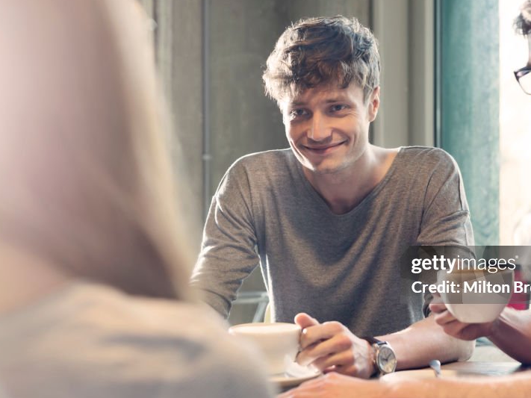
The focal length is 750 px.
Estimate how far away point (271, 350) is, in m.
0.77
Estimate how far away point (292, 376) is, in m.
0.77
